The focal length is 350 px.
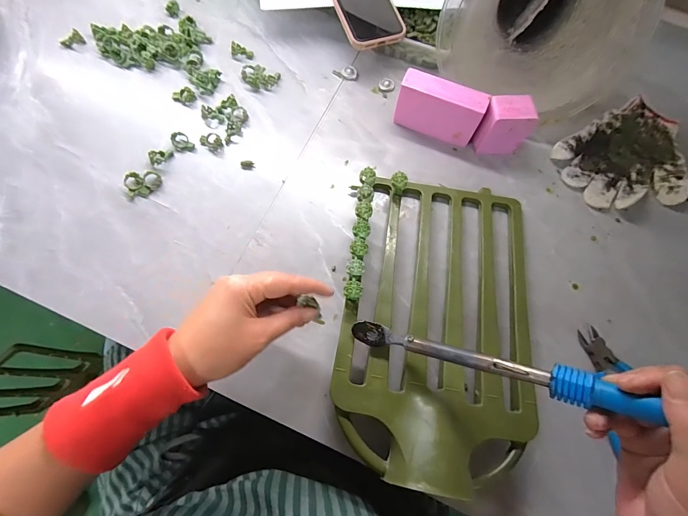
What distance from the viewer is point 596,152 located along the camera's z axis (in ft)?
1.604

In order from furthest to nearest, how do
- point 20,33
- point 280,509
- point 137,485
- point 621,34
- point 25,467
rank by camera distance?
1. point 20,33
2. point 137,485
3. point 621,34
4. point 280,509
5. point 25,467

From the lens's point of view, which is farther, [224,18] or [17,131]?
[224,18]

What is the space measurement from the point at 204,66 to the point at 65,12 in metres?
0.244

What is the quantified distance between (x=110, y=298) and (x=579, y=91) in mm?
616

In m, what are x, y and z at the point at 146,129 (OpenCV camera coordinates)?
(-0.264, -0.173, 0.465)

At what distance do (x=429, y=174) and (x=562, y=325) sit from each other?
0.812 feet

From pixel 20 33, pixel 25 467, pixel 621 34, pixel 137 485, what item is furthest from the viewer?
pixel 20 33

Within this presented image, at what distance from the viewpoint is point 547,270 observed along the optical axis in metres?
0.434

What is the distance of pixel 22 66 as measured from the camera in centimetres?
49.5

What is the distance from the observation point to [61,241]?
1.369 ft

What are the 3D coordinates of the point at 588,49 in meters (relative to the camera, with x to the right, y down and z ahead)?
(0.305, -0.260, 0.433)

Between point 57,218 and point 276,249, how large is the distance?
0.272 metres

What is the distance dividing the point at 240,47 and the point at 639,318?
2.114 feet

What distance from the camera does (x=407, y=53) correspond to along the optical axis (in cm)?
51.5

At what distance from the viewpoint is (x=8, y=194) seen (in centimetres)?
43.2

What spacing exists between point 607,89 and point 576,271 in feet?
0.749

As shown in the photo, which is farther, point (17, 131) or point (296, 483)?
point (17, 131)

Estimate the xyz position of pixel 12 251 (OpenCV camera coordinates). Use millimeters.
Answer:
(-391, -8, 409)

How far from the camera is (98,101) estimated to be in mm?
476

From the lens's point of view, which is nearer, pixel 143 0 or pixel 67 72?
pixel 67 72

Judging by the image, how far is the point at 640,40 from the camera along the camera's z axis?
37.7 centimetres

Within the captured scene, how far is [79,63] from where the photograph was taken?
1.628ft
